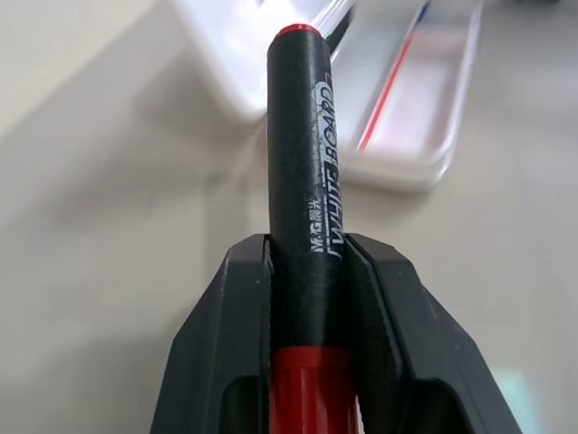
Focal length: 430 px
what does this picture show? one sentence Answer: A whiteboard marker is held between two dark gripper fingers above a pale surface, with white trays out of focus behind it.
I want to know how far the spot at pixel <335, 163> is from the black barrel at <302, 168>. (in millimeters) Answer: Approx. 10 mm.
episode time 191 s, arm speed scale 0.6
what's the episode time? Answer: 191 s
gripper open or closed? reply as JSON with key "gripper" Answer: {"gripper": "closed"}
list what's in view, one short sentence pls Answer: A black and red whiteboard marker, two dark gripper fingers, and blurry white trays with some thin stick-like items on a pale surface.
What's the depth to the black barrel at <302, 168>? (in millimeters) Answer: Approx. 100 mm.
